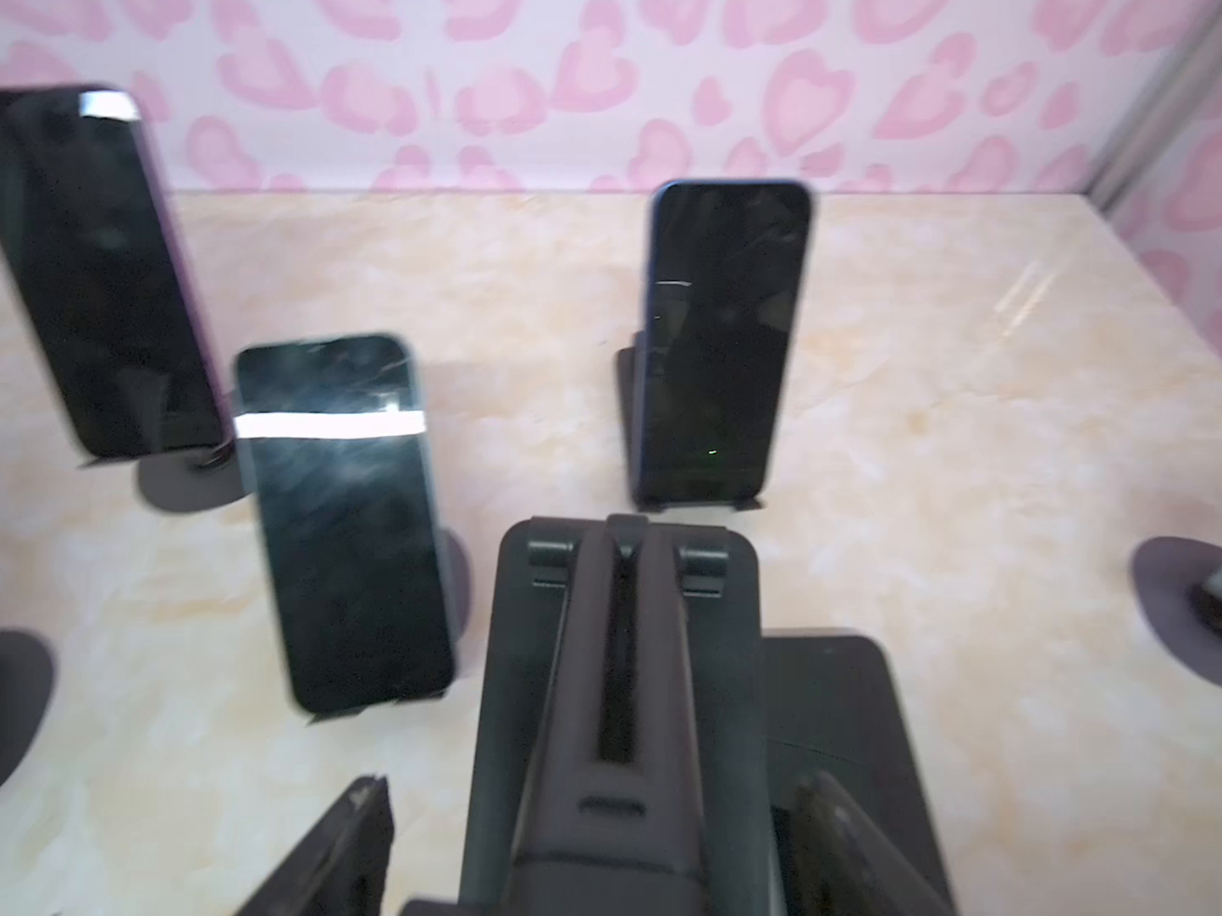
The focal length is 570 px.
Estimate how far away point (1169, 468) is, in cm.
35.1
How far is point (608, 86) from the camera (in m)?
0.460
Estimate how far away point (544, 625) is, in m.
0.142
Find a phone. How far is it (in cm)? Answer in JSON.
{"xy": [58, 154], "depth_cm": 23.4}
